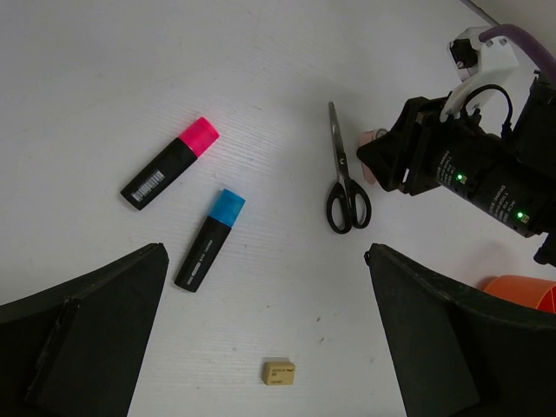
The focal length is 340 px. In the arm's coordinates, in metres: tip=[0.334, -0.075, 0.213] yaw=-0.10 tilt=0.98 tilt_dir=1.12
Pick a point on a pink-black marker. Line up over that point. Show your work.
Pink-black marker: at (188, 147)
Where the gripper would land: (181, 232)
Offset right in the picture ≈ 0.004 m
Offset up in the picture ≈ 0.080 m
Picture right, in the arm's axes = (cos(yaw), sin(yaw)) = (cos(-0.10), sin(-0.10)) = (0.995, -0.100)
Picture up, in the arm's axes = (-sin(yaw), cos(yaw)) = (0.100, 0.995)
Move = offset right · picture right + offset up · picture up = 0.004 · (0.995, -0.100) + 0.080 · (0.100, 0.995) = (0.012, 0.079) m
Target = tip + move = (0.334, -0.075) + (0.012, 0.079) = (0.346, 0.004) m
Distance to move = √(0.012² + 0.079²) = 0.080 m
Already lined up (within 0.02 m)? 0.080 ≥ 0.02, so no
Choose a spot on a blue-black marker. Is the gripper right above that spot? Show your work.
Blue-black marker: at (215, 230)
Where the gripper would land: (181, 232)
Offset right in the picture ≈ 0.030 m
Offset up in the picture ≈ 0.001 m
Picture right, in the arm's axes = (cos(yaw), sin(yaw)) = (cos(-0.10), sin(-0.10)) = (0.995, -0.100)
Picture up, in the arm's axes = (-sin(yaw), cos(yaw)) = (0.100, 0.995)
Move = offset right · picture right + offset up · picture up = 0.030 · (0.995, -0.100) + 0.001 · (0.100, 0.995) = (0.030, -0.002) m
Target = tip + move = (0.334, -0.075) + (0.030, -0.002) = (0.364, -0.077) m
Distance to move = √(0.030² + (-0.002)²) = 0.030 m
Lined up (within 0.02 m)? 0.030 ≥ 0.02, so no
